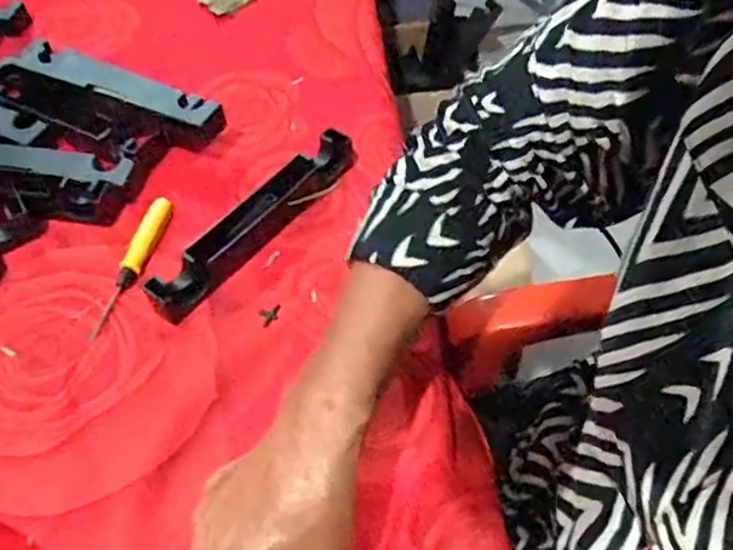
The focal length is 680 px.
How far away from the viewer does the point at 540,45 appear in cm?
32.6

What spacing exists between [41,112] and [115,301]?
19.8 cm

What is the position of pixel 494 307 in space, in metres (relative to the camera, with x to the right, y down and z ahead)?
(0.091, 0.023, 0.479)

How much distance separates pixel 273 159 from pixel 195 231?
0.096 metres

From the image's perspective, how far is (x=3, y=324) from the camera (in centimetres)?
48.3

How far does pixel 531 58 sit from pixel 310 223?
24.4 centimetres

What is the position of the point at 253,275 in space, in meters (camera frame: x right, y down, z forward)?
(-0.083, 0.000, 0.502)

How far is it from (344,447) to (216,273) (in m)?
0.231

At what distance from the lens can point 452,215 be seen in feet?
1.114

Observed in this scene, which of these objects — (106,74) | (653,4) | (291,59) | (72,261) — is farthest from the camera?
(291,59)

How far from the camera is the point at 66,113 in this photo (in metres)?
0.560

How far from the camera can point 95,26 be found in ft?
2.362

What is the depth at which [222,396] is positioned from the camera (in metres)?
0.428

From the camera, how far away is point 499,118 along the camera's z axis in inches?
13.53

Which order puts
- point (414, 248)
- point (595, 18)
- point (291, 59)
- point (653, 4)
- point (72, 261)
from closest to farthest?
point (653, 4)
point (595, 18)
point (414, 248)
point (72, 261)
point (291, 59)

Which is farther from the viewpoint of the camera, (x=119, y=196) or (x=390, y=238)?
(x=119, y=196)

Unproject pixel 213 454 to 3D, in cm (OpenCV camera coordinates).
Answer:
(-9.2, 10.9, 41.1)

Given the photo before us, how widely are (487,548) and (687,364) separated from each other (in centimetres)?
18.1

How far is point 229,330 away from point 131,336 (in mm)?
69

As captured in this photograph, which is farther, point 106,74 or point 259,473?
point 106,74

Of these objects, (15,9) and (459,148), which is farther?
(15,9)

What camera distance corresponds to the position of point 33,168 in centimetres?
54.2

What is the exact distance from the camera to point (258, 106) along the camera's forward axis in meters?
0.610
